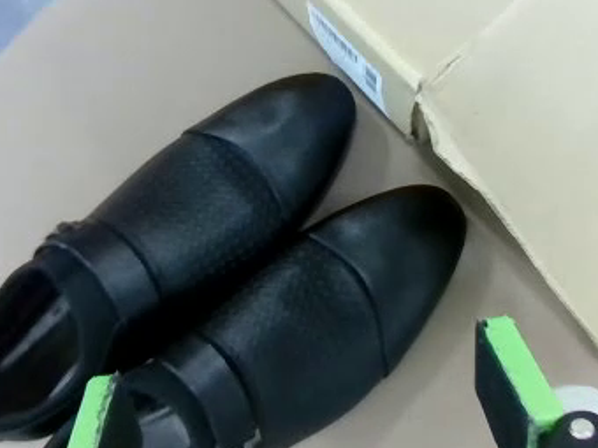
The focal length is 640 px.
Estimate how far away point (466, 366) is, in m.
0.33
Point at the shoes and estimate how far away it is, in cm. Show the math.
Position in the image: (220, 255)
Endpoints: (104, 200), (194, 311)
Apparent size = √((194 − 104)² + (311 − 200)²) = 143 px
Physical size ≈ 7.3 cm
Distance = focal length × physical size / apparent size = 640 × 7.3 / 143 = 32.7 cm
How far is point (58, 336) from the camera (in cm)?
27.8
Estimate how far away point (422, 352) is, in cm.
33.4
